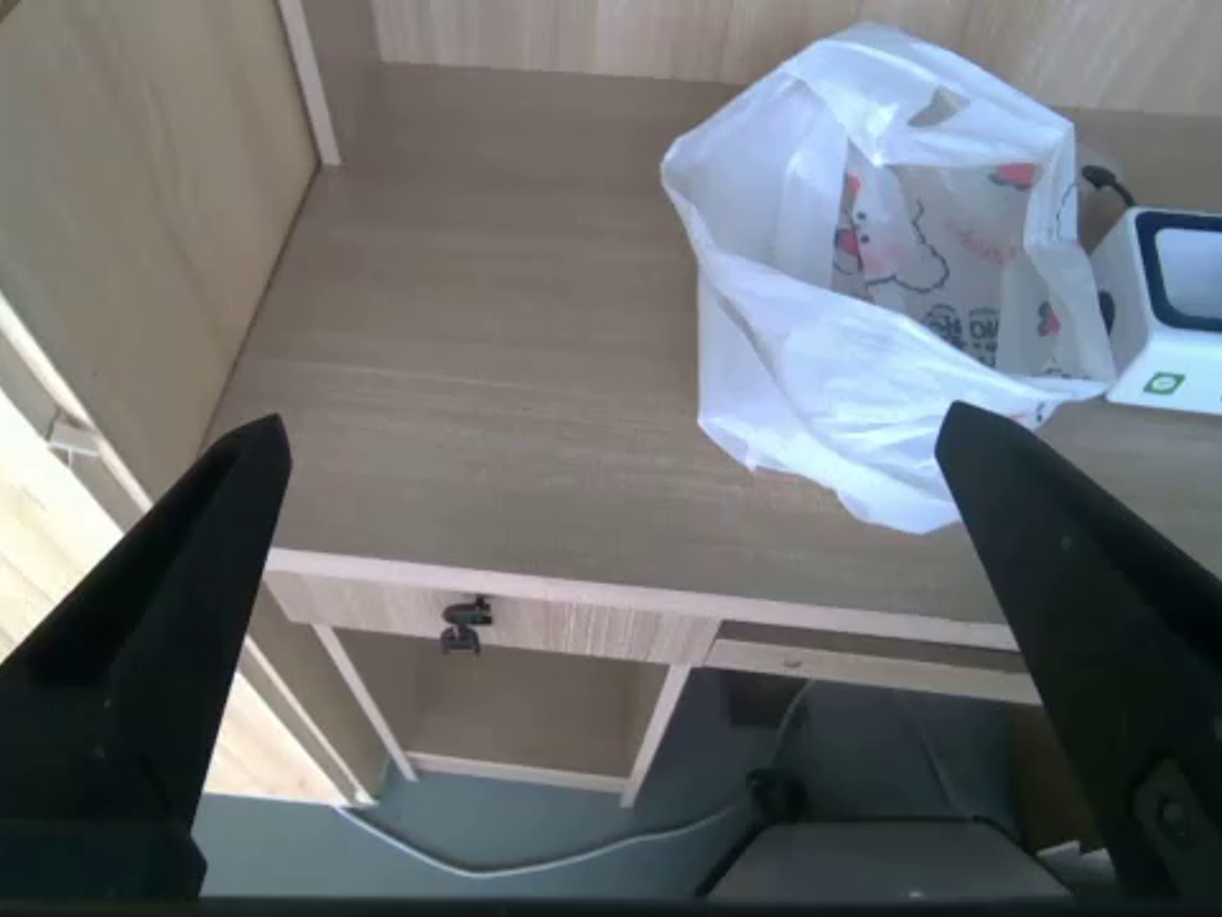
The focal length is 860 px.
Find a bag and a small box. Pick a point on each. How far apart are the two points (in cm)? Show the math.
Bag: at (874, 194), depth ≈ 58.9 cm
Small box: at (1213, 345), depth ≈ 46.4 cm
Difference across the image ≈ 18.2 cm
Depth difference = 58.9 - 46.4 = 12.5 cm
Straight-line distance = √(difference across the image² + depth difference²) = √(18.2² + 12.5²) = 22.1 cm
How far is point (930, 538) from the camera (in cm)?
45.7
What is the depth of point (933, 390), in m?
0.41
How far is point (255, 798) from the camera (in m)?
1.04
